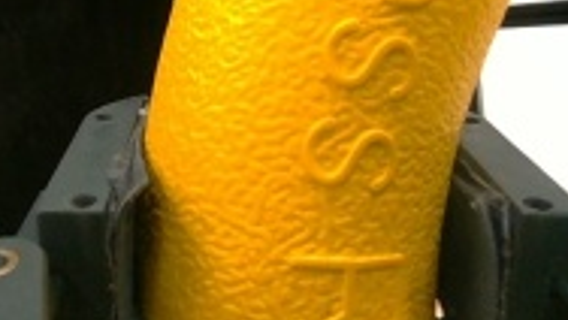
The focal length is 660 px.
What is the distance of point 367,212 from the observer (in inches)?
3.06

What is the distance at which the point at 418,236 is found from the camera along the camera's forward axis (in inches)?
3.24

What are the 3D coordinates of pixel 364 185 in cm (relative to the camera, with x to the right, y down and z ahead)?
(0.9, 0.3, 7.7)

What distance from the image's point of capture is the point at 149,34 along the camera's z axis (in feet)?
3.92

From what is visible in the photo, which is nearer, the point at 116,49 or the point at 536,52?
the point at 116,49

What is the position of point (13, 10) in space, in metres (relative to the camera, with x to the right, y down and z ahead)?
(-0.436, -0.241, 1.009)

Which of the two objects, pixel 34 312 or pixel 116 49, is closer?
pixel 34 312

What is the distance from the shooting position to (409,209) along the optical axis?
0.263 ft

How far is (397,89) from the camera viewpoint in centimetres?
7.6

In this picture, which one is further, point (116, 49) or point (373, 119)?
point (116, 49)

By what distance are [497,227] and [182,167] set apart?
0.04 m

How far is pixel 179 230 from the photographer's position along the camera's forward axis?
0.08 metres

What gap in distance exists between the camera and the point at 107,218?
0.242 ft

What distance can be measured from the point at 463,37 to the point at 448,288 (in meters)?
0.03

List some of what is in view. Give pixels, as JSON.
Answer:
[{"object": "ring", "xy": [297, 252]}]

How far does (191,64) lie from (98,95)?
3.644ft

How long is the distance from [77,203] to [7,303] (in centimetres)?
1.6

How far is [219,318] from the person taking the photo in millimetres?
80
